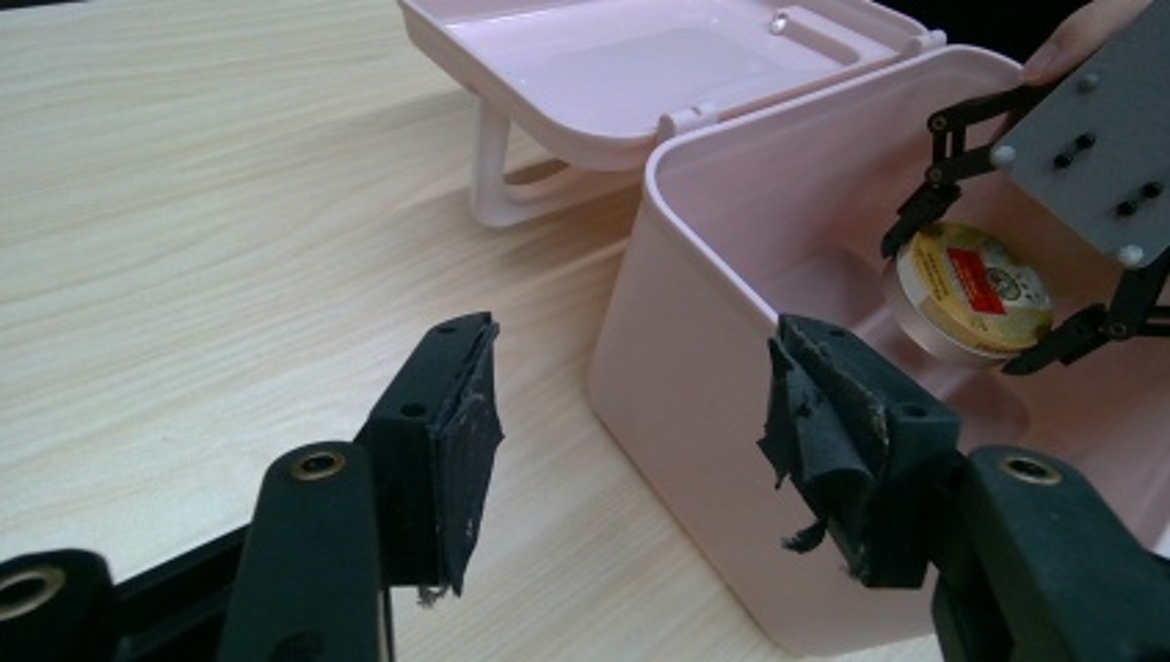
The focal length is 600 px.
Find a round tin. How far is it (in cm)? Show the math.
Location: (969, 299)
Opposite edges: (911, 243), (1020, 352)
Size in pixels = √((1020 - 911)² + (352 - 243)²) = 154 px
Actual size ≈ 6.5 cm
Depth = focal length · actual size / size in pixels = 600 · 6.5 / 154 = 25.3 cm
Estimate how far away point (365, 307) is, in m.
0.282
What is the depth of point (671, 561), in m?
0.239
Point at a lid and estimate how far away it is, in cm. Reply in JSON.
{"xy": [600, 70], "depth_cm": 28.7}
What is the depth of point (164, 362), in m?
0.249
